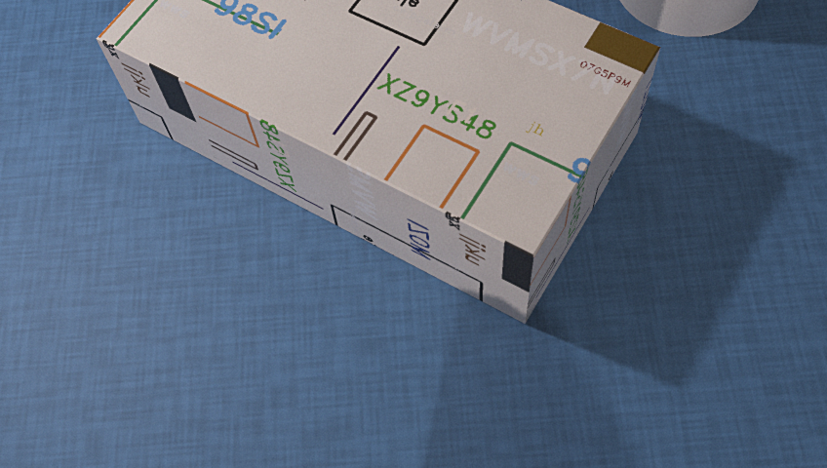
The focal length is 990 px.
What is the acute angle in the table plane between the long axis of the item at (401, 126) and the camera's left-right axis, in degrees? About 31 deg
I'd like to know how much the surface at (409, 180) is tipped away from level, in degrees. About 0 deg
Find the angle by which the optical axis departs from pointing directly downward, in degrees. About 28 deg
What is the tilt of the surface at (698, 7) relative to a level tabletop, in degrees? About 88 deg
